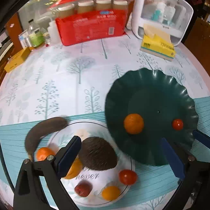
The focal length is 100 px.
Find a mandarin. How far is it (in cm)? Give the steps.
Location: (133, 123)
Edges: (133, 113), (133, 134)
Size in the image = 134 - 113 = 21 px
Actual size ≈ 3.9 cm
Depth = focal length × actual size / size in the image = 100 × 3.9 / 21 = 18.6 cm
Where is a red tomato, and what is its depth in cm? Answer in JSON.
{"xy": [127, 177], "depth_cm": 14.6}
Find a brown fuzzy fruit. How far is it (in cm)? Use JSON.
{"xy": [98, 153], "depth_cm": 13.7}
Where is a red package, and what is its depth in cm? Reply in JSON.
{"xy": [91, 27], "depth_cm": 27.4}
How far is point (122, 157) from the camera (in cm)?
18.3
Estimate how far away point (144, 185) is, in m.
0.160
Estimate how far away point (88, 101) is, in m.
0.226
